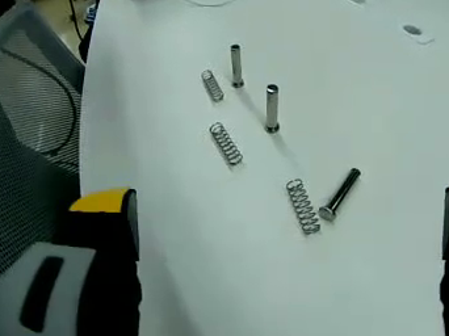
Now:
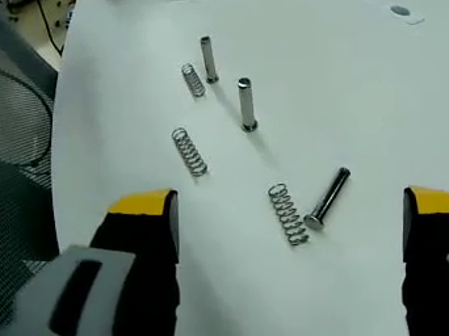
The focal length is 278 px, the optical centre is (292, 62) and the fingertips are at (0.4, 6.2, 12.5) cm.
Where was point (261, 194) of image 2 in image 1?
[280, 188]
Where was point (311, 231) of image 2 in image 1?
[323, 222]
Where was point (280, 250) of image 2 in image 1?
[294, 237]
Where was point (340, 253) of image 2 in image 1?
[348, 244]
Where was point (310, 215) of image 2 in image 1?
[324, 207]
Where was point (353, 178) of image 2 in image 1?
[362, 178]
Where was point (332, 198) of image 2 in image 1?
[344, 194]
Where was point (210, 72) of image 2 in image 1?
[237, 77]
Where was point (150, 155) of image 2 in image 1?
[177, 150]
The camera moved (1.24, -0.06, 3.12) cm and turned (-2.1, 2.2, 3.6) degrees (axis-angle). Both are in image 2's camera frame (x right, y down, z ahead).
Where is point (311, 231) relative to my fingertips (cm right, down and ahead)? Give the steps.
Same point in image 1: (323, 222)
Lens distortion: significant, but it mostly cancels in the depth
With the camera's turn undone = (323, 222) rotated by (2.1, -2.2, -3.6) degrees = (321, 206)
Shift in y = 206 - 231 = -25 px
Pixels from centre = 206 - 62 = 144 px
Depth = (focal length * move down - pixels from centre * move ahead) / shift = (278 * (-0.06) - 144 * 3.12) / (-25) = (-16.68 - 449.28) / (-25) = -465.96 / (-25) = 18.6 cm
Right of the camera: about 1.5 cm
Down from the camera: about 13.1 cm
Offset = (right, down, depth) - fingertips = (1.5, 13.1, 18.6) - (0.4, 6.2, 12.5) = (1.1, 6.9, 6.1) cm
Would closing now pinch that exact spot? no
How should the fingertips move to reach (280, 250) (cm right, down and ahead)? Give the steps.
Same point in image 1: (294, 237)
Lens distortion: too large to triangulate
Estimated depth: about 17.0 cm
Right of the camera: about -0.9 cm
Down from the camera: about 13.7 cm
Offset = (right, down, depth) - fingertips = (-0.9, 13.7, 17.0) - (0.4, 6.2, 12.5) = (-1.3, 7.5, 4.5) cm
Would closing now pinch that exact spot? no
